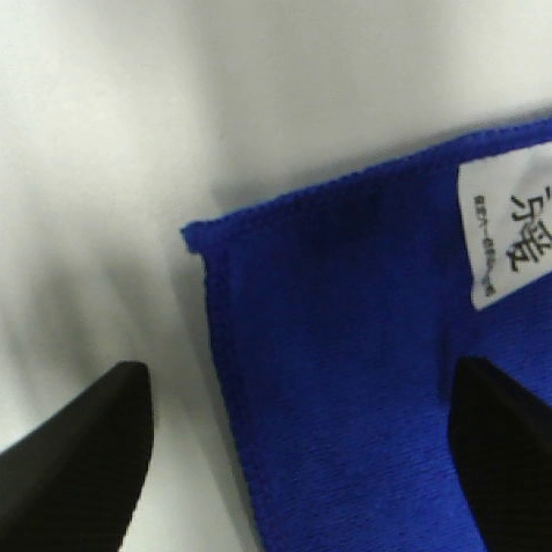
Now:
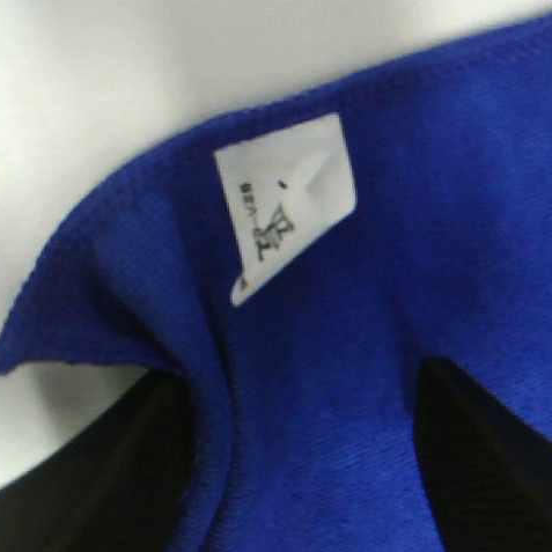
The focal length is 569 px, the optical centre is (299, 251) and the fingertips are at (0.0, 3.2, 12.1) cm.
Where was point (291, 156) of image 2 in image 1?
[527, 173]
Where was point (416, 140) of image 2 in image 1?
out of view
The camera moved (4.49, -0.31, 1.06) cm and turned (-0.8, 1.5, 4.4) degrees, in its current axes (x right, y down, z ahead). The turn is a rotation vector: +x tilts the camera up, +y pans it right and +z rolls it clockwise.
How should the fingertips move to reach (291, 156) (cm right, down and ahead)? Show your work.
Match in image 1: (527, 173)
Lens distortion: small
Corrected for the turn = (527, 173) rotated by (0.8, -1.5, -4.4) degrees = (504, 149)
Parallax in x = 504 - 291 = 213 px
Pixels from centre = 504 - 299 = 205 px
Depth = (focal length * move right - pixels from centre * move ahead) / parallax = (569 * 4.49 - 205 * 1.06) / 213 = (2554.81 - 217.3) / 213 = 2337.51 / 213 = 11.0 cm
Right of the camera = (x - centre x) * depth / focal length = (291 - 299) * 11.0 / 569 = -0.2 cm
Down from the camera = (y - centre y) * depth / focal length = (156 - 251) * 11.0 / 569 = -1.8 cm
From the fingertips = (right, down, depth) - fingertips = (-0.2, -1.8, 11.0) - (0.0, 3.2, 12.1) = (-0.2, -5.0, -1.1) cm
Between the fingers? no
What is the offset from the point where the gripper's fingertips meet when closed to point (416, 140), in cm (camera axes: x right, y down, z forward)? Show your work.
Match in image 1: out of view, so can't triangulate
Estimated depth ≈ 11.6 cm
Right of the camera = (x - centre x) * depth / focal length = (416 - 299) * 11.6 / 569 = 2.4 cm
Down from the camera = (y - centre y) * depth / focal length = (140 - 251) * 11.6 / 569 = -2.3 cm
From the fingertips = (right, down, depth) - fingertips = (2.4, -2.3, 11.6) - (0.0, 3.2, 12.1) = (2.4, -5.5, -0.5) cm
Between the fingers? no
